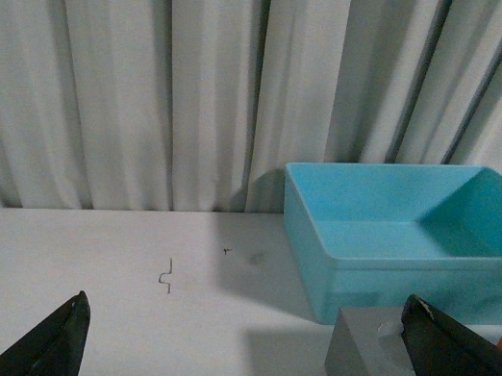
In the wrist camera frame, the gripper points at the rectangular-recess gray cube by going down.
